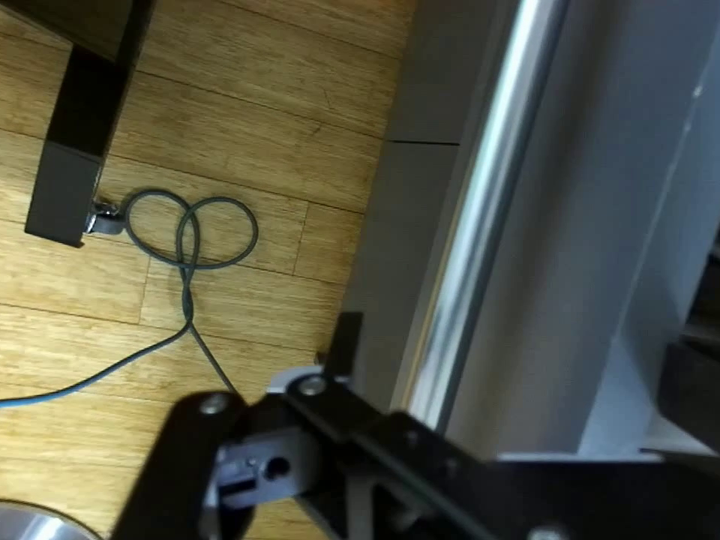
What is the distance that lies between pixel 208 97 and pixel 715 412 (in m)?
0.901

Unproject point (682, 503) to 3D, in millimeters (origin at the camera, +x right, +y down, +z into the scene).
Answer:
(50, 36, 81)

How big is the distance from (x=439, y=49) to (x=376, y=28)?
27.9 cm

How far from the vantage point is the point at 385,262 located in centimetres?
73.2

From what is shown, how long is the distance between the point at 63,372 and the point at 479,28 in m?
0.858

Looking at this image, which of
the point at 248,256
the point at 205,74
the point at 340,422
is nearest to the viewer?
the point at 340,422

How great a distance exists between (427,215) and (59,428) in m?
0.787

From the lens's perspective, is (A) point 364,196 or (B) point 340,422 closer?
(B) point 340,422

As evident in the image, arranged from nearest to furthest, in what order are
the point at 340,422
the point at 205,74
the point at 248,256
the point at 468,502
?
the point at 468,502 < the point at 340,422 < the point at 205,74 < the point at 248,256

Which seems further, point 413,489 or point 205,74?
point 205,74

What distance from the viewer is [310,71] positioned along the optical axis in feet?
3.020

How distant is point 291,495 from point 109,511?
1.098 metres

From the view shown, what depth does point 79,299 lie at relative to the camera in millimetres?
949

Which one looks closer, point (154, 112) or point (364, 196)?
point (154, 112)

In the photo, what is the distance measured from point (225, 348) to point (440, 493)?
3.165 feet

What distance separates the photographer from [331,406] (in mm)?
110

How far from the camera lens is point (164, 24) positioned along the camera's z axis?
2.857ft

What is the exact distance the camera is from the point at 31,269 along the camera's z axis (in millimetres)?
927

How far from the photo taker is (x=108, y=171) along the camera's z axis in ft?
2.977

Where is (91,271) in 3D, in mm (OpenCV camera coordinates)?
(-436, 2, 942)

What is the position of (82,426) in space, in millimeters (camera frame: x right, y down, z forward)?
(-478, 272, 1000)

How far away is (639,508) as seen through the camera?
0.266 feet

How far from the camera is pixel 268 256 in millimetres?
980
